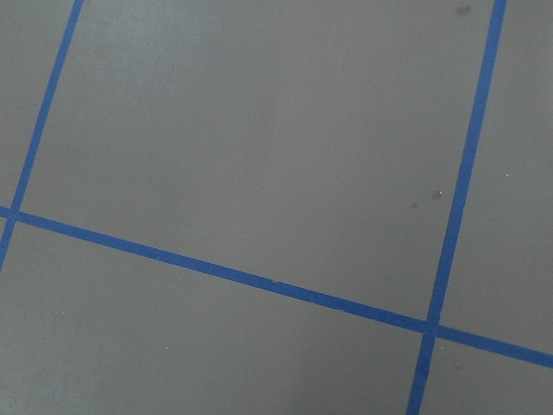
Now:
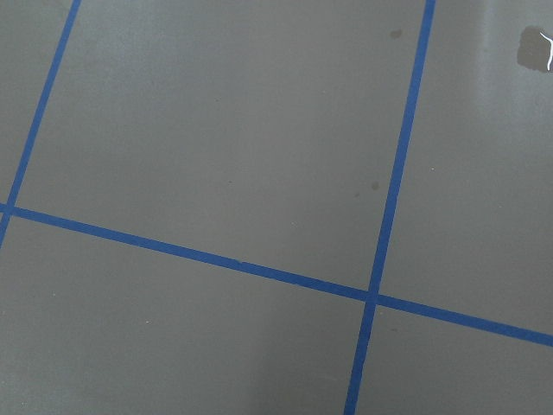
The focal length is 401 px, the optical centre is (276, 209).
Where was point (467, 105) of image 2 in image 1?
[551, 97]
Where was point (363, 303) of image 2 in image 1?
[420, 334]
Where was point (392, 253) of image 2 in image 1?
[456, 277]
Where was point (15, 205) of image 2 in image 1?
[20, 209]
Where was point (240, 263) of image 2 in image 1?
[274, 283]
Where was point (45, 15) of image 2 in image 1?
out of view
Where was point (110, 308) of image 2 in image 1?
[125, 330]
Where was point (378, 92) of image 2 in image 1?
[441, 82]
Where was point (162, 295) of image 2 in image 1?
[184, 317]
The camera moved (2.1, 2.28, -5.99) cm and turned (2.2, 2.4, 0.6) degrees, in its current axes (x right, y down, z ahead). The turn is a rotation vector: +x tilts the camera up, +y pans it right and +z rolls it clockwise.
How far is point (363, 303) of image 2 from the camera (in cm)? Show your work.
In image 1: (420, 334)
Lens distortion: small
Corrected for the turn = (420, 334) rotated by (-2.2, -2.4, -0.6) degrees = (404, 348)
Disparity in y = 348 - 303 = 45 px
Pixels from centre = 348 - 209 = 139 px
Depth = (focal length * move down - pixels from centre * move ahead) / disparity = (401 * 2.28 - 139 * (-5.99)) / 45 = (914.28 - (-832.61)) / 45 = 1746.89 / 45 = 38.8 cm
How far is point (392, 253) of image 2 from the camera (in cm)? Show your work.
In image 1: (456, 277)
Lens distortion: small
Corrected for the turn = (456, 277) rotated by (-2.2, -2.4, -0.6) degrees = (438, 290)
Disparity in x = 438 - 392 = 46 px
Pixels from centre = 438 - 276 = 162 px
Depth = (focal length * move right - pixels from centre * move ahead) / disparity = (401 * 2.1 - 162 * (-5.99)) / 46 = (842.1 - (-970.38)) / 46 = 1812.48 / 46 = 39.4 cm
